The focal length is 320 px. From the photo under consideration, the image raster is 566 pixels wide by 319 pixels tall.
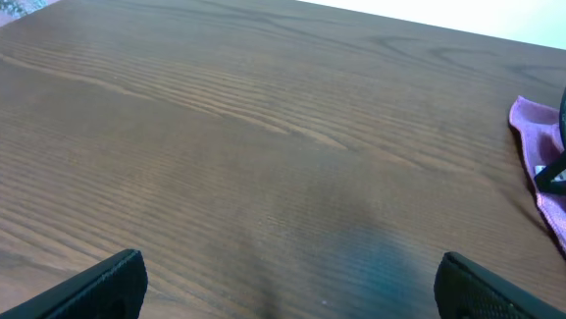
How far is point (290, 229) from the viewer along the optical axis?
0.255 meters

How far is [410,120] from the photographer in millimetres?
354

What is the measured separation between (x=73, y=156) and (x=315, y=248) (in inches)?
9.29

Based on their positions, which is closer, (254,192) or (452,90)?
(254,192)

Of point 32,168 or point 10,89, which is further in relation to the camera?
point 10,89

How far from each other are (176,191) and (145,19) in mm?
352

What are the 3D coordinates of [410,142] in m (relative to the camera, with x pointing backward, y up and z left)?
(-0.329, 0.017, -0.133)

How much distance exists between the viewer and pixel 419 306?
218mm

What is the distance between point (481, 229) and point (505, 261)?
29 millimetres

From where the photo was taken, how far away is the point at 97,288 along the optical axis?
74mm

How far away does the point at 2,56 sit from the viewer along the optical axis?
1.322ft

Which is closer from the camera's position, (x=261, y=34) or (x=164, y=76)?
(x=164, y=76)

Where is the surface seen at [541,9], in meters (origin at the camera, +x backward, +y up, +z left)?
(-0.482, 0.234, -0.404)

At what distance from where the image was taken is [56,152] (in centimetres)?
29.8

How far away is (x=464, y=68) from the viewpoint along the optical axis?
17.22 inches

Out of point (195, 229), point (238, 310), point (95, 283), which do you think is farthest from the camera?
point (195, 229)

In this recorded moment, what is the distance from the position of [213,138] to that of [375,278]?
0.638 ft

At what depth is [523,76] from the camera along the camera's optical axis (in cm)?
43.0

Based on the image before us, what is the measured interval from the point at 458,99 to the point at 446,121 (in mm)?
52

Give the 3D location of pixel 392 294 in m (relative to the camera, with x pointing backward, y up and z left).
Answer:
(-0.223, -0.095, -0.077)

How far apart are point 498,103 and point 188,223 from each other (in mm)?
384

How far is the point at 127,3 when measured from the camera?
0.530 m

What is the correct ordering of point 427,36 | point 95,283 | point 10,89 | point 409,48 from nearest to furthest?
point 95,283 → point 10,89 → point 409,48 → point 427,36
